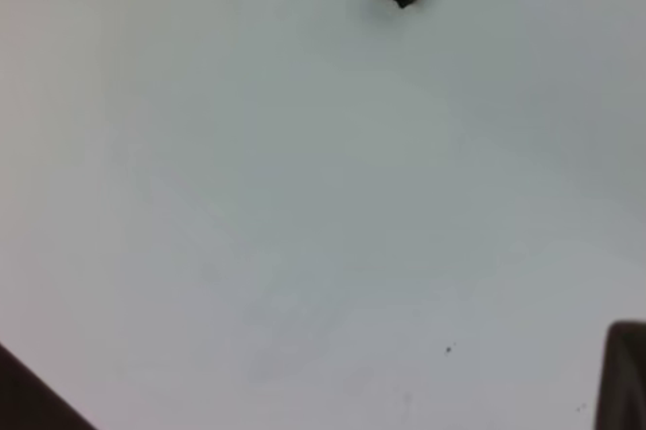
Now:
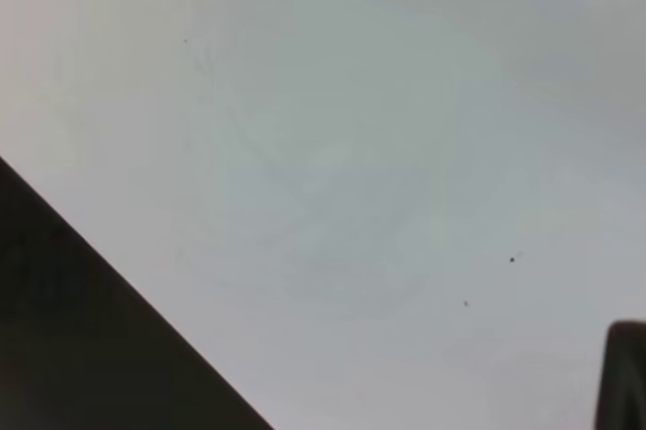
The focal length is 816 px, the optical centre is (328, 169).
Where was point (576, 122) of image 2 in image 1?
[494, 214]
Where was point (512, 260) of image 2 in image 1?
[443, 354]
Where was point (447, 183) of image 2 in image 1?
[375, 282]
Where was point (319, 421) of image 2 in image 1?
out of view
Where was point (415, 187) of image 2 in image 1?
[344, 288]
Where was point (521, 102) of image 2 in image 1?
[441, 197]
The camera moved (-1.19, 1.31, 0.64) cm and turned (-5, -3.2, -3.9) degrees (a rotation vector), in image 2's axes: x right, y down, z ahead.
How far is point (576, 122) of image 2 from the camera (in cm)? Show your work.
Match in image 1: (494, 214)
Lens distortion: small
With the camera's turn undone = (494, 214) rotated by (5, 3.2, 3.9) degrees = (541, 156)
Shift in x = 541 − 576 = -35 px
Pixels from centre = 541 − 328 = 213 px
Depth = (focal length × move right − pixels from centre × move ahead) ÷ shift = (816 × (-1.19) − 213 × 0.64) ÷ (-35) = (-971.04 − 136.32) ÷ (-35) = -1107.36 ÷ (-35) = 31.6 cm
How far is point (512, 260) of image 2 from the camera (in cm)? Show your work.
Match in image 1: (443, 354)
Lens distortion: small
With the camera's turn undone = (443, 354) rotated by (5, 3.2, 3.9) degrees = (477, 291)
Shift in x = 477 − 512 = -35 px
Pixels from centre = 477 − 328 = 149 px
Depth = (focal length × move right − pixels from centre × move ahead) ÷ shift = (816 × (-1.19) − 149 × 0.64) ÷ (-35) = (-971.04 − 95.36) ÷ (-35) = -1066.4 ÷ (-35) = 30.5 cm
